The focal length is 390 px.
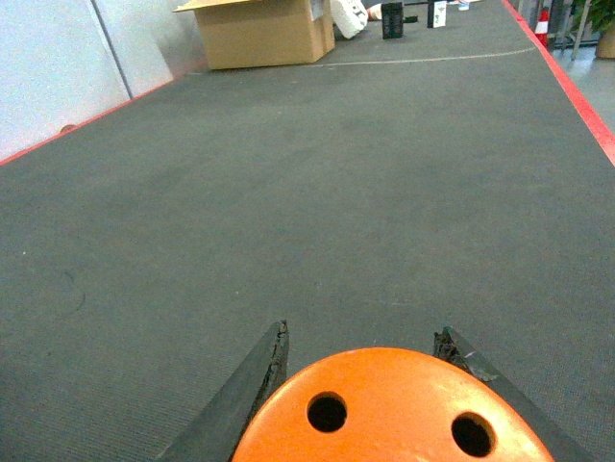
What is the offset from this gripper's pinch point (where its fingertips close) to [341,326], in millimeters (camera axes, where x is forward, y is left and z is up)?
(274, -18, -63)

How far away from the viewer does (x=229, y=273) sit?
1.532 ft

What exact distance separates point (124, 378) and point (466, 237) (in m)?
0.40

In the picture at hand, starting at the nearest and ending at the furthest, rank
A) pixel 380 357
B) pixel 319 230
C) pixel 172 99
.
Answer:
pixel 380 357
pixel 319 230
pixel 172 99

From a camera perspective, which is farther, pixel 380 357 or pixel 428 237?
pixel 428 237

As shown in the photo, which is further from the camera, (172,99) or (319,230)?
(172,99)

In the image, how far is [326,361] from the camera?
0.07m

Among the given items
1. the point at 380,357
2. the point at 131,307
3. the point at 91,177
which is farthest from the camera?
the point at 91,177

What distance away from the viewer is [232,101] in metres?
1.12

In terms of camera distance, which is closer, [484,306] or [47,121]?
[484,306]

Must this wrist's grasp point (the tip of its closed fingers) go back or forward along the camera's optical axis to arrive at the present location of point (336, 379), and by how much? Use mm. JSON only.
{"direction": "back", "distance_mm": 35}

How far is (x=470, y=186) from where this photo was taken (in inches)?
22.38

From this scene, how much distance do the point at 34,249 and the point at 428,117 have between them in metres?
0.77

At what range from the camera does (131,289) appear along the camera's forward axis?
0.47m

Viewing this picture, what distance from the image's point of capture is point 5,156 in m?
1.00

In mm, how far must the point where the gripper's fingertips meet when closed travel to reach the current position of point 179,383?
299

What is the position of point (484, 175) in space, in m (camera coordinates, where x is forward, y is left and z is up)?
(0.588, -0.264, 0.097)

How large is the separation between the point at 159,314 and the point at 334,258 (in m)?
0.21

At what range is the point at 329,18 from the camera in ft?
4.89

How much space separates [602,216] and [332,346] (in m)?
0.38

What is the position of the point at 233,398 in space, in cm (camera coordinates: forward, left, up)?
(7.8, 1.6, -3.3)

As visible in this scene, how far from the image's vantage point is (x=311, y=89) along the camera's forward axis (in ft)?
3.66

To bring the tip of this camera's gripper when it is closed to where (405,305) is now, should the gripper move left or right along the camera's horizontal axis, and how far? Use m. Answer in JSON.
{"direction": "right", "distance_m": 0.083}

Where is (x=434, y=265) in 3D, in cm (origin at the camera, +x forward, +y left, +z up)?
(43.1, -13.7, -3.0)

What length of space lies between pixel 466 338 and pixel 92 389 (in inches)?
13.69

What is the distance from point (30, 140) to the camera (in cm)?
105.4

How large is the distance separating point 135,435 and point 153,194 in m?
0.47
